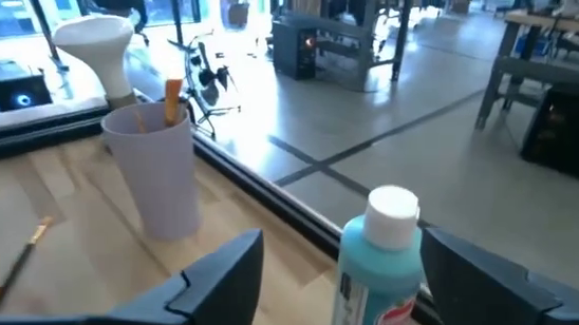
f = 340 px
Q1. Does the lilac cup fall short of being as close to the camera as the upright blue white-capped bottle at (x=378, y=285)?
A1. yes

Q2. If someone wrongly assumed the upright blue white-capped bottle at (x=378, y=285) and the lilac cup were equally far from the camera, would they underestimate or overestimate how big the lilac cup is compared with the upright blue white-capped bottle at (x=378, y=285)?
A2. underestimate

Q3. Measuring distance in pixels from the image's bottom edge, which of the lilac cup or the upright blue white-capped bottle at (x=378, y=285) is closer?
A3. the upright blue white-capped bottle

Q4. If the gripper drifted off the upright blue white-capped bottle at (x=378, y=285) and ended up over the lilac cup, which way did it drift, left or right?
A4. left

Q5. In the picture, is moving to the lilac cup from the centre a move towards or away from the left edge?
A5. towards

